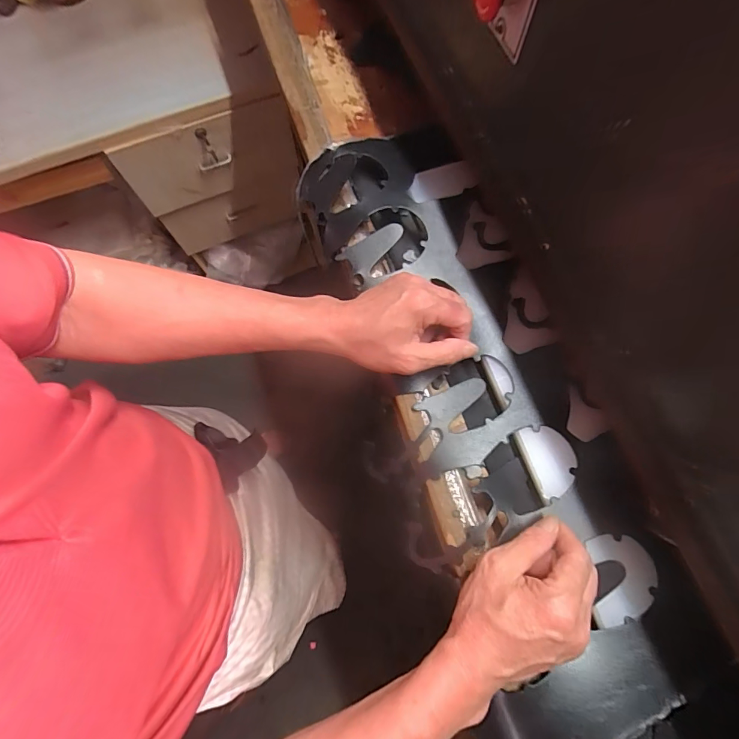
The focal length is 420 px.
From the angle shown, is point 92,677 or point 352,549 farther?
point 352,549

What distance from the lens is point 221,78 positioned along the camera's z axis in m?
0.824

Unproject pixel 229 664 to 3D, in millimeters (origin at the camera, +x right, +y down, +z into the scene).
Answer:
(-126, 267, 377)

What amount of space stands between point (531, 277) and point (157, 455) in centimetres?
36.9

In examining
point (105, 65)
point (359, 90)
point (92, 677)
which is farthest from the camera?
point (105, 65)

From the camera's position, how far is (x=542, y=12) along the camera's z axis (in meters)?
0.316

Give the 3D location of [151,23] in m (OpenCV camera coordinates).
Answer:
(-0.456, -0.726, 0.898)

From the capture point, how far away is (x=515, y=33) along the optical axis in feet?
1.056

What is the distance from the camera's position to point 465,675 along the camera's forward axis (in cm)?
28.0

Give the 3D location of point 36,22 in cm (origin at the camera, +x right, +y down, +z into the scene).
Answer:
(-69.4, -72.4, 90.1)

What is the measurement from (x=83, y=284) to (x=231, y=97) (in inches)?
26.42

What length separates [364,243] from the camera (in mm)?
414

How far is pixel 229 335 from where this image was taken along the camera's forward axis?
1.157 ft

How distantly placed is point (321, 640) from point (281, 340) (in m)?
1.091

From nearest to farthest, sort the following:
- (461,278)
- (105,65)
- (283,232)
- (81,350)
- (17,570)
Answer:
1. (17,570)
2. (81,350)
3. (461,278)
4. (105,65)
5. (283,232)

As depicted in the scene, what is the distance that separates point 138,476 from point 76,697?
5.03 inches

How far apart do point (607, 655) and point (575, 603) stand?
9.1cm

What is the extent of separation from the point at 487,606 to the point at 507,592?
0.018 meters

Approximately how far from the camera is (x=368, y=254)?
41.2cm

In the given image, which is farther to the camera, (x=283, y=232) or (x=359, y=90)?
(x=283, y=232)

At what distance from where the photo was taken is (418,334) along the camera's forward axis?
358 mm

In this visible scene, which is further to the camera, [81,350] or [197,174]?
[197,174]

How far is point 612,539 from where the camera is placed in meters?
0.340
